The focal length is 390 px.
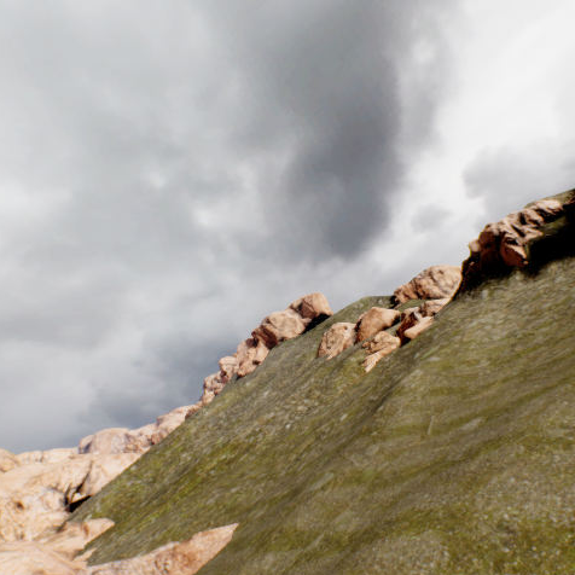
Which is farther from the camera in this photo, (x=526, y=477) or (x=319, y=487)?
(x=319, y=487)

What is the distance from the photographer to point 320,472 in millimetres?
16492

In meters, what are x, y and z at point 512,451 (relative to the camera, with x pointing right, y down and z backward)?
(4.87, 3.54, -7.73)

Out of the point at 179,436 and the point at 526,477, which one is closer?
the point at 526,477

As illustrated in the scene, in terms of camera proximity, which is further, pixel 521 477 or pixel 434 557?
pixel 521 477

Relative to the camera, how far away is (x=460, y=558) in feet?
18.6

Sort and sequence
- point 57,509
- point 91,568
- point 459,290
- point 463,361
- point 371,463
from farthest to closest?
1. point 57,509
2. point 459,290
3. point 463,361
4. point 91,568
5. point 371,463

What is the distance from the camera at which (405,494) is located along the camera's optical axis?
31.5 feet

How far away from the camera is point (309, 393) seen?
56.7 metres

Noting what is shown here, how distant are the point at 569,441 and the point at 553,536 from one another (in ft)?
8.72

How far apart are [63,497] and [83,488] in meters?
4.15

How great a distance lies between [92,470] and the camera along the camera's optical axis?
82.0m

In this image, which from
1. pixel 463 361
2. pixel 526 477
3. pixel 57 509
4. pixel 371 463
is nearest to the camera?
pixel 526 477

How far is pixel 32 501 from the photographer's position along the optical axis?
72341 mm

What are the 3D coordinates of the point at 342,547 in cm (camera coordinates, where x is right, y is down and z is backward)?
(138, 637, -908)

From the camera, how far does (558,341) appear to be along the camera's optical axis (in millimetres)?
15034

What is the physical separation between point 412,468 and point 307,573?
4494 mm

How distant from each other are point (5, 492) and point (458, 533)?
87.7 meters

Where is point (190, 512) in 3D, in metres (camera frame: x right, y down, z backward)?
(-7.06, 16.96, -29.14)

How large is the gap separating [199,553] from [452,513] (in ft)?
49.6

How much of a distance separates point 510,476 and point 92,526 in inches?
2457

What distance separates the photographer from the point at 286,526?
12.9 meters

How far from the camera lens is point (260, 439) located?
48679 millimetres
